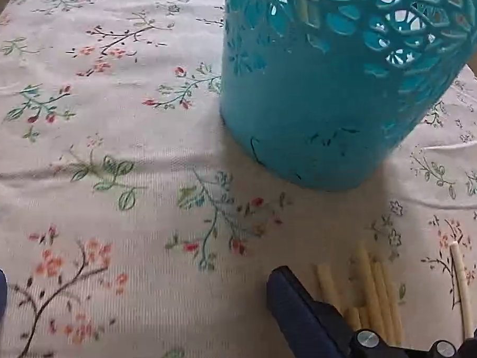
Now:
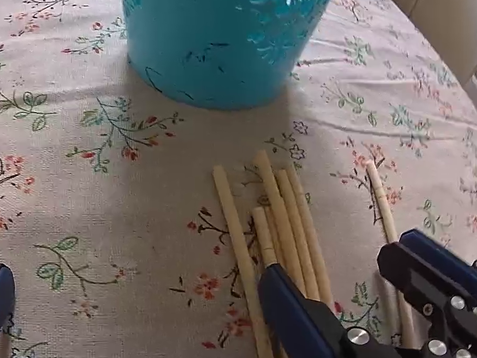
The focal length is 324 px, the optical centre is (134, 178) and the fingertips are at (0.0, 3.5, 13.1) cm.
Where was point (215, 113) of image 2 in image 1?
[320, 194]
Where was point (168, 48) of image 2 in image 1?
[289, 125]
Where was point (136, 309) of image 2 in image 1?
out of view
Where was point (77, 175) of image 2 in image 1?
[179, 273]
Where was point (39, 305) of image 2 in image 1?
out of view
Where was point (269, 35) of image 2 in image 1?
[399, 122]
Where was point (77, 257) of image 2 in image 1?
out of view
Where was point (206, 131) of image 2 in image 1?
[312, 217]
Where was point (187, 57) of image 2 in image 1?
[311, 138]
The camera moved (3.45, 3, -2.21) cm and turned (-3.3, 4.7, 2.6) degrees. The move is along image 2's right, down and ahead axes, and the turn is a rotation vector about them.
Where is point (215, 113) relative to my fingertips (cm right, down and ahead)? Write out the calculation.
Same point in image 1: (320, 194)
Lens distortion: too large to triangulate
Depth ~ 16.5 cm
Right of the camera ~ 4.3 cm
Down from the camera ~ -3.4 cm
From the fingertips = (right, down, depth) - fingertips = (4.3, -3.4, 16.5) - (0.0, 3.5, 13.1) = (4.3, -6.9, 3.4) cm
Would closing now pinch that exact spot? no
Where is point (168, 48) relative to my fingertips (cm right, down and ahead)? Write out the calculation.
Same point in image 1: (289, 125)
Lens distortion: too large to triangulate
Depth ~ 14.1 cm
Right of the camera ~ 1.6 cm
Down from the camera ~ -6.0 cm
From the fingertips = (right, down, depth) - fingertips = (1.6, -6.0, 14.1) - (0.0, 3.5, 13.1) = (1.6, -9.5, 1.0) cm
Would closing now pinch that exact spot? no
